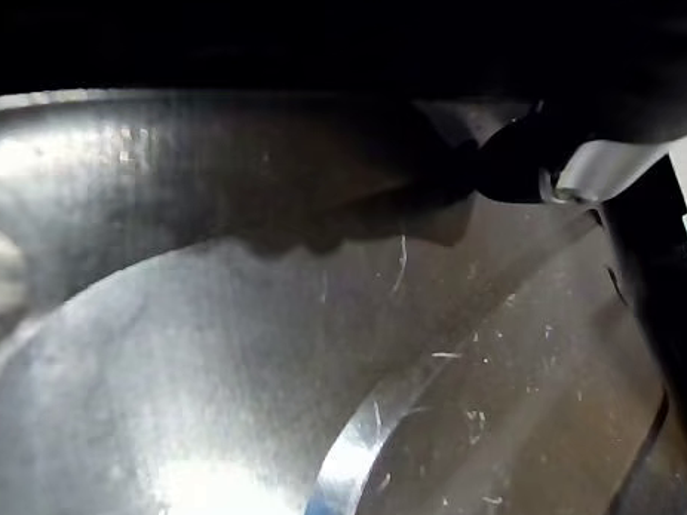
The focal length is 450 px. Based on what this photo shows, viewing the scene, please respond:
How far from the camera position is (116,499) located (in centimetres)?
8.4

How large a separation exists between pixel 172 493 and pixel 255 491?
18 millimetres

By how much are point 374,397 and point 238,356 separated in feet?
0.12

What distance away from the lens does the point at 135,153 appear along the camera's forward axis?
87mm

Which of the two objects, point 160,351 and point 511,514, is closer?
point 160,351

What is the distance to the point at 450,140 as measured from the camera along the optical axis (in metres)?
0.13

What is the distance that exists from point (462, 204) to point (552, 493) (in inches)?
3.97

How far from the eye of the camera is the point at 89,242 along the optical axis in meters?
0.08

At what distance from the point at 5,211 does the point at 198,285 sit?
38 mm

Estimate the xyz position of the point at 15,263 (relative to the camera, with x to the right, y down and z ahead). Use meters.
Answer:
(-0.062, 0.001, 0.084)

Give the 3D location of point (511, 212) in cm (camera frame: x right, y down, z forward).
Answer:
(5.3, -1.4, 14.1)

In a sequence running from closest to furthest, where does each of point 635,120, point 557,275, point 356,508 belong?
point 635,120, point 356,508, point 557,275

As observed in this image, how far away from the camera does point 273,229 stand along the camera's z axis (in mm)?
112

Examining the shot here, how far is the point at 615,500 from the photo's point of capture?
167mm

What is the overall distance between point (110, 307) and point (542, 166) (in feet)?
0.33

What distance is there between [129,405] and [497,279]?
10.5cm

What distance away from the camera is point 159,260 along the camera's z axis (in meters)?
0.09

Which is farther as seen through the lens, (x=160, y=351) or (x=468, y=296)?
(x=468, y=296)

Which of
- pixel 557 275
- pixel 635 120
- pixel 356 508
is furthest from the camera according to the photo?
pixel 557 275

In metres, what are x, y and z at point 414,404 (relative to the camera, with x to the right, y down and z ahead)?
(0.019, 0.040, 0.121)

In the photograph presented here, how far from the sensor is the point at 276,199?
11.2 cm

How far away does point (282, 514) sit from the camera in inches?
3.93

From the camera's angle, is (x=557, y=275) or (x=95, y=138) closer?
(x=95, y=138)
